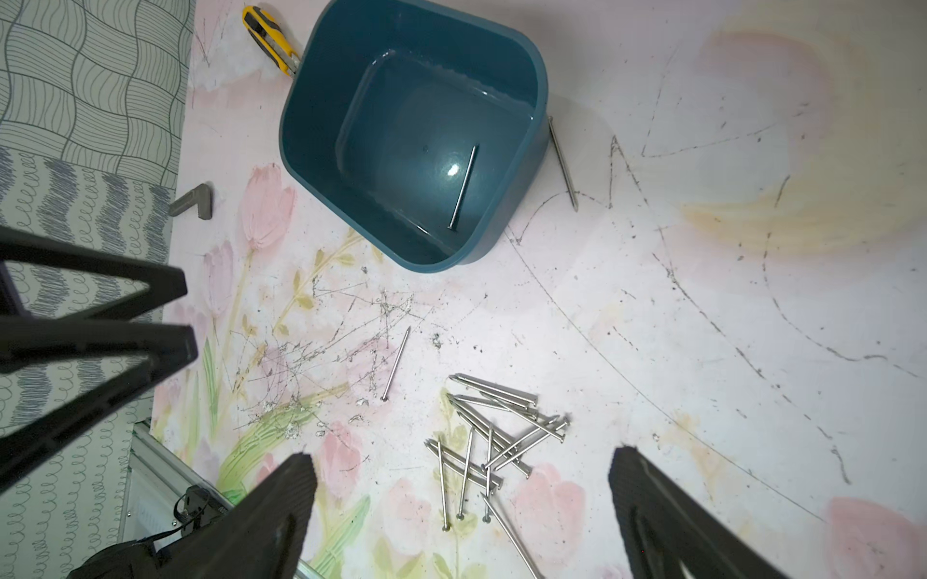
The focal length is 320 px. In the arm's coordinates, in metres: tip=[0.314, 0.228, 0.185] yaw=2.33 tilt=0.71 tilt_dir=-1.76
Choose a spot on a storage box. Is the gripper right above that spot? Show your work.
Storage box: pixel (310, 114)
Going straight down, the gripper lands at: (561, 375)
Error right in the image ≈ -0.229 m
Error up in the image ≈ 0.227 m
Image right, in the arm's axes = (cos(yaw), sin(yaw)) = (cos(2.33), sin(2.33)) = (-0.688, 0.725)
Image up, in the arm's axes = (-sin(yaw), cos(yaw)) = (-0.725, -0.688)
Move = error right × image right + error up × image up = -0.229 × (-0.688, 0.725) + 0.227 × (-0.725, -0.688) = (-0.007, -0.322) m
Goal = tip + move = (0.314, 0.228) + (-0.007, -0.322) = (0.307, -0.094) m
Distance to move = √((-0.007)² + (-0.322)²) = 0.322 m
Lined up (within 0.02 m)? 0.322 ≥ 0.02, so no
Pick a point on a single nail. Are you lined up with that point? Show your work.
Single nail: pixel (396, 363)
Going straight down, the gripper lands at: (561, 375)
Error right in the image ≈ -0.156 m
Error up in the image ≈ -0.002 m
Image right, in the arm's axes = (cos(yaw), sin(yaw)) = (cos(2.33), sin(2.33)) = (-0.688, 0.725)
Image up, in the arm's axes = (-sin(yaw), cos(yaw)) = (-0.725, -0.688)
Move = error right × image right + error up × image up = -0.156 × (-0.688, 0.725) + (-0.002) × (-0.725, -0.688) = (0.109, -0.112) m
Goal = tip + move = (0.314, 0.228) + (0.109, -0.112) = (0.423, 0.116) m
Distance to move = √(0.109² + (-0.112)²) = 0.156 m
Lined up (within 0.02 m)? 0.156 ≥ 0.02, so no
